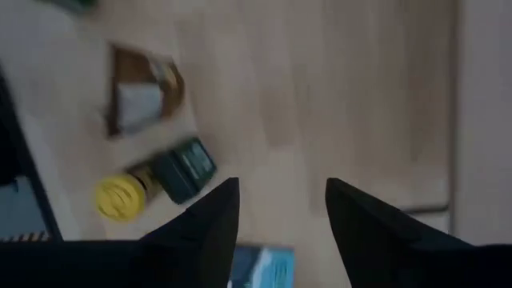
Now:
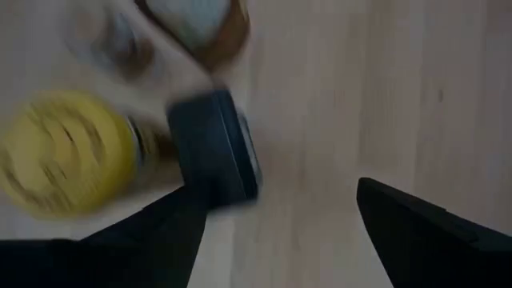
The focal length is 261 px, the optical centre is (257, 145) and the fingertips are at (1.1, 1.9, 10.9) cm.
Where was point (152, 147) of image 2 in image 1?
[148, 182]
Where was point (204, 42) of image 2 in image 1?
[157, 114]
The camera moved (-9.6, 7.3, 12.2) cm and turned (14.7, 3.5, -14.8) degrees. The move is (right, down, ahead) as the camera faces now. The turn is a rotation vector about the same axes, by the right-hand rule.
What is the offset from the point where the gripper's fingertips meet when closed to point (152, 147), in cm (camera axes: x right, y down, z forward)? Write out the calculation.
In image 1: (148, 182)
Lens distortion: small
Corrected for the turn = (148, 182) rotated by (-14.7, -3.5, 14.8) degrees = (106, 221)
Shift in y = 221 - 147 = 74 px
Pixels from centre = 221 - 145 = 76 px
Depth = (focal length × move down - pixels from centre × move ahead) / shift = (261 × 7.3 - 76 × 12.2) / 74 = (1905.3 - 927.2) / 74 = 978.1 / 74 = 13.2 cm
Right of the camera = (x - centre x) × depth / focal length = (152 - 257) × 13.2 / 261 = -5.3 cm
Down from the camera = (y - centre y) × depth / focal length = (147 - 145) × 13.2 / 261 = 0.1 cm
Offset = (right, down, depth) - fingertips = (-5.3, 0.1, 13.2) - (1.1, 1.9, 10.9) = (-6.4, -1.8, 2.3) cm
Would the fingertips close on that exact spot? no
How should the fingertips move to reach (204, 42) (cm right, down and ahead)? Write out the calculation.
In image 1: (157, 114)
Lens distortion: small
Corrected for the turn = (157, 114) rotated by (-14.7, -3.5, 14.8) degrees = (142, 154)
Shift in y = 154 - 42 = 112 px
Pixels from centre = 154 - 145 = 9 px
Depth = (focal length × move down - pixels from centre × move ahead) / shift = (261 × 7.3 - 9 × 12.2) / 112 = (1905.3 - 109.8) / 112 = 1795.5 / 112 = 16.0 cm
Right of the camera = (x - centre x) × depth / focal length = (204 - 257) × 16.0 / 261 = -3.2 cm
Down from the camera = (y - centre y) × depth / focal length = (42 - 145) × 16.0 / 261 = -6.3 cm
Offset = (right, down, depth) - fingertips = (-3.2, -6.3, 16.0) - (1.1, 1.9, 10.9) = (-4.3, -8.2, 5.1) cm
Would the fingertips close on that exact spot? no
